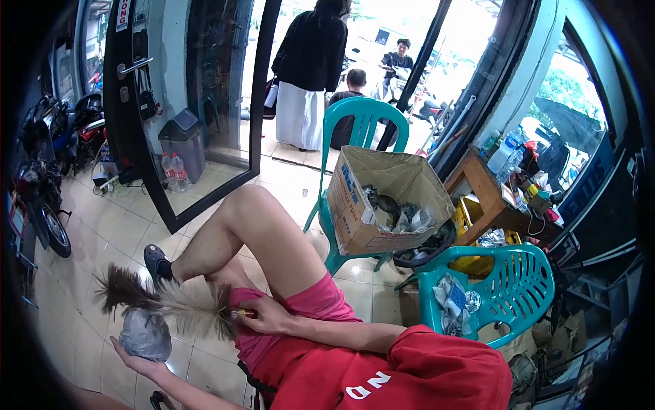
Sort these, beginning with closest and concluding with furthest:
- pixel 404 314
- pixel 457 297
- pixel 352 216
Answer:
pixel 352 216 → pixel 457 297 → pixel 404 314

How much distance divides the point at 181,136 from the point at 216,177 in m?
0.490

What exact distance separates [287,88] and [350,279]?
157.6cm

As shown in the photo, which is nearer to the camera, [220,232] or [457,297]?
[220,232]

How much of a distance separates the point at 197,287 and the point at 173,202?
131.9cm

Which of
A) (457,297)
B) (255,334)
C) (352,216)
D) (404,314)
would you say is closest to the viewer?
(255,334)

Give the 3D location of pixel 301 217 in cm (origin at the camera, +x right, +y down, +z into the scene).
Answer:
(-20.8, 11.1, 143.1)

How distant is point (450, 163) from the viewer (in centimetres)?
141.0

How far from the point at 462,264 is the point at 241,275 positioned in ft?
5.155

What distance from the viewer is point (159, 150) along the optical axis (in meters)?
1.237

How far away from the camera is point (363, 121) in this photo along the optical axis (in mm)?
827

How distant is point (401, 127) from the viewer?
0.884 meters

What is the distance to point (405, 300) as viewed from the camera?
3.923 ft

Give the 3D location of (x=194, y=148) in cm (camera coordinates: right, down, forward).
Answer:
(-93.1, -35.8, 116.8)

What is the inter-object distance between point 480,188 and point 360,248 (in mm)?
881

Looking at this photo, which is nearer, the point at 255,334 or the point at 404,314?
the point at 255,334

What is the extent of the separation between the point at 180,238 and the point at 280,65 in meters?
1.597

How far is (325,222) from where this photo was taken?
0.917 metres

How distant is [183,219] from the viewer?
108.7cm

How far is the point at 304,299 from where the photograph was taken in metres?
0.446

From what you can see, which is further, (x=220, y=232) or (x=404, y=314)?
(x=404, y=314)

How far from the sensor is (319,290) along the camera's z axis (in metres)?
0.452

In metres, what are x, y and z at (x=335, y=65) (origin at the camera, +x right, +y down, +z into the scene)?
(0.035, -1.180, 1.552)
